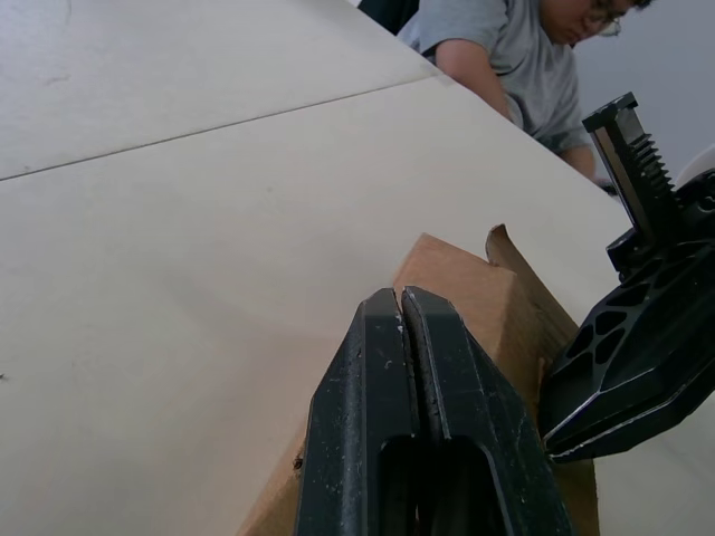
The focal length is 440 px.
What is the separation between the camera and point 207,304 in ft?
0.550

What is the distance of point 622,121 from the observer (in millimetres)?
134

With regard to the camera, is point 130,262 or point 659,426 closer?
point 659,426

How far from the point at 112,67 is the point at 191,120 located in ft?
0.197

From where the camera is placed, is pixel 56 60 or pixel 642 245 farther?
pixel 56 60

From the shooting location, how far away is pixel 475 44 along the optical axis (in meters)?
0.780

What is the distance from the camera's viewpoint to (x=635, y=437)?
0.095 metres

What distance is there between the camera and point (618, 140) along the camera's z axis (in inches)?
5.35

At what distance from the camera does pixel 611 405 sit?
98 mm

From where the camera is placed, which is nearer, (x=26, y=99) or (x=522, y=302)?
(x=522, y=302)

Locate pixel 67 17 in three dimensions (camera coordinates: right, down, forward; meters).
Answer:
(-0.184, -0.160, 0.277)

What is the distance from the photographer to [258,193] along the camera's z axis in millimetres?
234

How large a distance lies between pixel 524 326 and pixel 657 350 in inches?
1.20

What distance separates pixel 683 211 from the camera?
14.4cm

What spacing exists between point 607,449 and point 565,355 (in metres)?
0.028

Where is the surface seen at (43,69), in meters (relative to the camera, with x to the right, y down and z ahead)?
(-0.167, -0.105, 0.231)

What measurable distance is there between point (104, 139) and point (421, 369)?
212 millimetres
